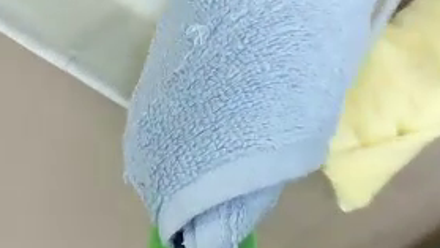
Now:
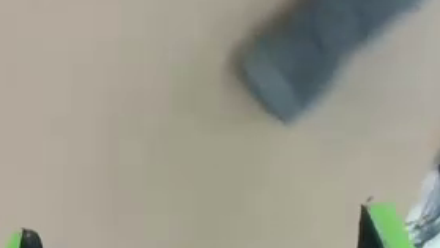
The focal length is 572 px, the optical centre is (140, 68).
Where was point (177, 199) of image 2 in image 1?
out of view
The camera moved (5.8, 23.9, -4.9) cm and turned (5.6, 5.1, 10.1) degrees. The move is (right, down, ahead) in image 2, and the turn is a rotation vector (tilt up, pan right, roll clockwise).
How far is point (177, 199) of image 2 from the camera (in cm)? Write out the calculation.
In image 1: out of view, so can't triangulate
Depth ≈ 54.4 cm
